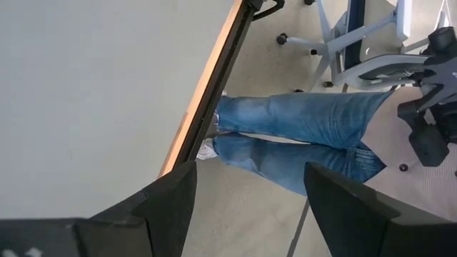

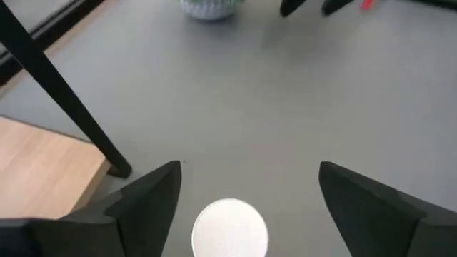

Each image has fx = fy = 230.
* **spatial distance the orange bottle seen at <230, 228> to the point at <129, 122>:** 7 inches.
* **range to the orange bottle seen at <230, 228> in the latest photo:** 5 inches.
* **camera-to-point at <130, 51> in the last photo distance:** 12 inches.
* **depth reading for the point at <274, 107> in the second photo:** 11 inches.
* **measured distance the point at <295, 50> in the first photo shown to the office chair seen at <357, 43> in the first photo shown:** 16 inches.
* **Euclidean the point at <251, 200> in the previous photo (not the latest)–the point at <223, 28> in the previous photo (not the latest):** 52 inches.
